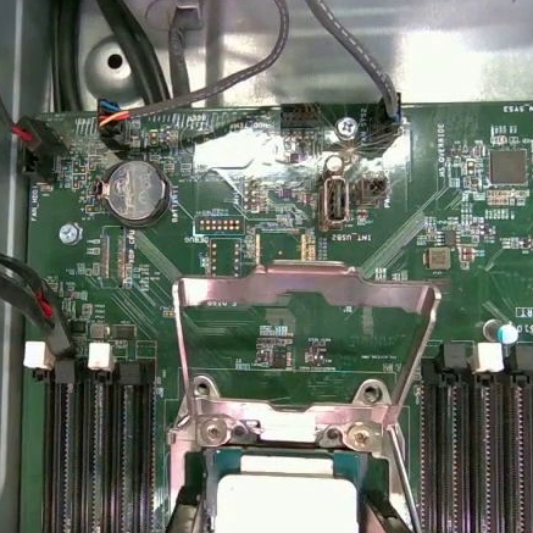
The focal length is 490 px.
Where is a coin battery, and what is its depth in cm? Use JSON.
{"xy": [134, 192], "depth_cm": 16.2}
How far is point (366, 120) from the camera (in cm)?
16.1
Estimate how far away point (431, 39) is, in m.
0.176
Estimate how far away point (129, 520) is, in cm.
16.0
